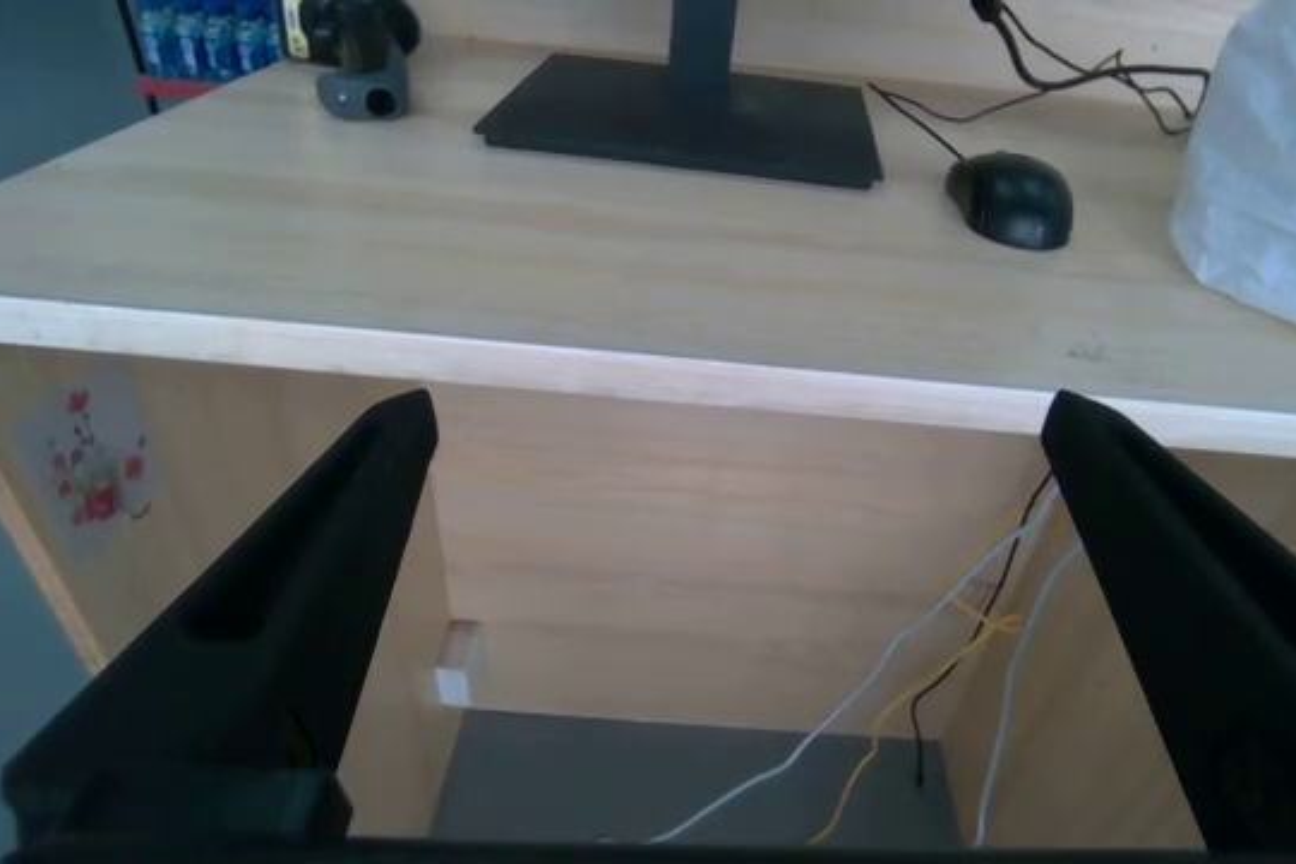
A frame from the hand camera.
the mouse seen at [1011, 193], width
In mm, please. 61 millimeters
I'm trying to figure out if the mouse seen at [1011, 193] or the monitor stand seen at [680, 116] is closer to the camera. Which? The mouse
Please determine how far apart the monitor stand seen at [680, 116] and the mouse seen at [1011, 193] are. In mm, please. 194 millimeters
